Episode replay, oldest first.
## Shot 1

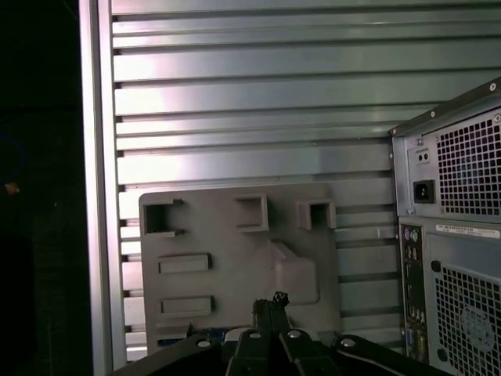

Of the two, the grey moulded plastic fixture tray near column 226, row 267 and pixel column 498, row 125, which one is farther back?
The grey moulded plastic fixture tray near column 226, row 267.
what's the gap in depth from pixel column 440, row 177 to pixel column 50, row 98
87.1 cm.
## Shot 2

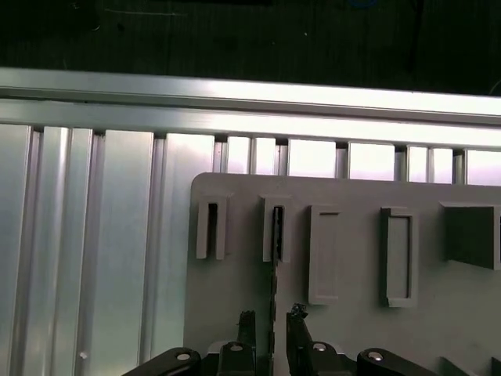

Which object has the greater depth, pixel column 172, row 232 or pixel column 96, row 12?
Pixel column 96, row 12.
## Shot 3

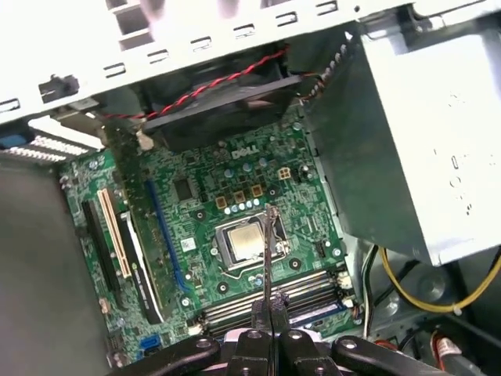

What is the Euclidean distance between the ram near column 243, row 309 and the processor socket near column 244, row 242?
6.7 cm.
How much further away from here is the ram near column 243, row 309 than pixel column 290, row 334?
19.5 cm.
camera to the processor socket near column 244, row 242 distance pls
30.3 cm.
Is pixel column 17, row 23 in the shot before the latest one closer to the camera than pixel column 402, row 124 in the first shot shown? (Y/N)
N.
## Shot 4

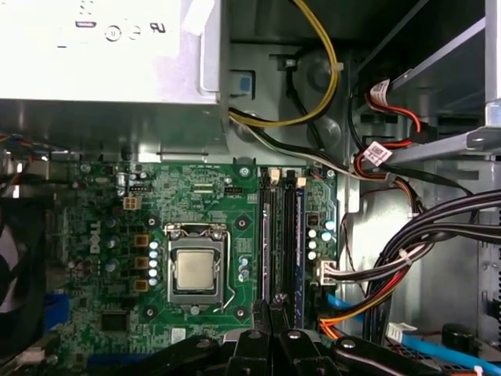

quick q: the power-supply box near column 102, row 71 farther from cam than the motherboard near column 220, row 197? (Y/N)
N.
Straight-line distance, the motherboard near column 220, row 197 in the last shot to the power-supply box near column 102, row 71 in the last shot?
15.5 cm.
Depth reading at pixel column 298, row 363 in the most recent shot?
8.7 cm.
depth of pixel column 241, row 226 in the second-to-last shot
30.4 cm.
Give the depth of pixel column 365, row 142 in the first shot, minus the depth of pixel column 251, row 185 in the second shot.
16.9 cm.
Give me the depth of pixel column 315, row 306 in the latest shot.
24.3 cm.
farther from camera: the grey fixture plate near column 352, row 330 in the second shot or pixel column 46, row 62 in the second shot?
Pixel column 46, row 62 in the second shot.
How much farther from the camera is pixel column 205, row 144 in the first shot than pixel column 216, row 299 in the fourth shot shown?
10.2 cm.
